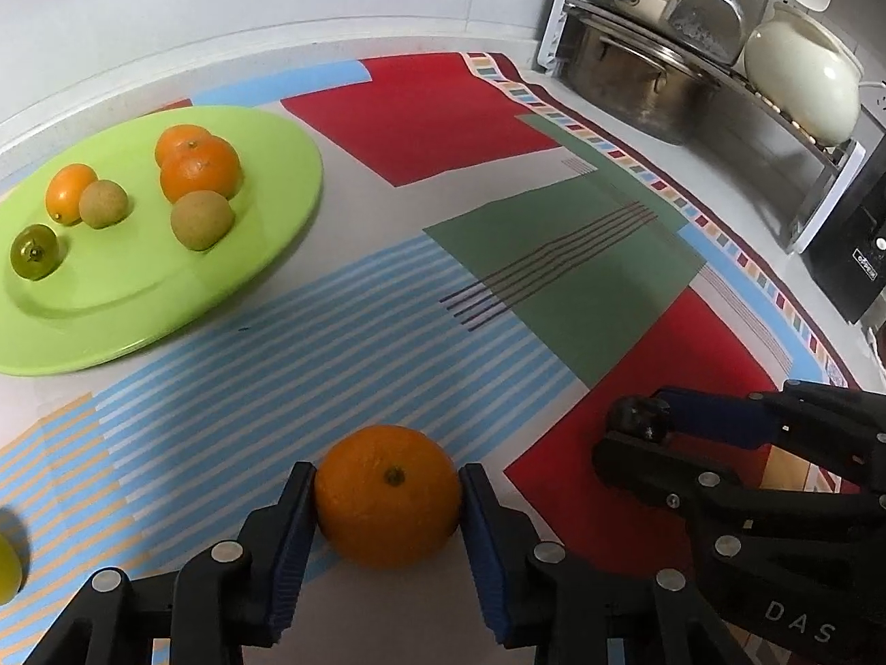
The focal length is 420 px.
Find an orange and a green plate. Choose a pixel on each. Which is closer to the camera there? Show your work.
Orange: pixel (387, 495), depth ≈ 9.3 cm
Green plate: pixel (120, 315), depth ≈ 13.9 cm
Comparison: 9.3 < 13.9
Answer: orange
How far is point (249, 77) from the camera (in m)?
0.265
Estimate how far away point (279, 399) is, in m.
0.141
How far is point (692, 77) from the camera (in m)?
0.281
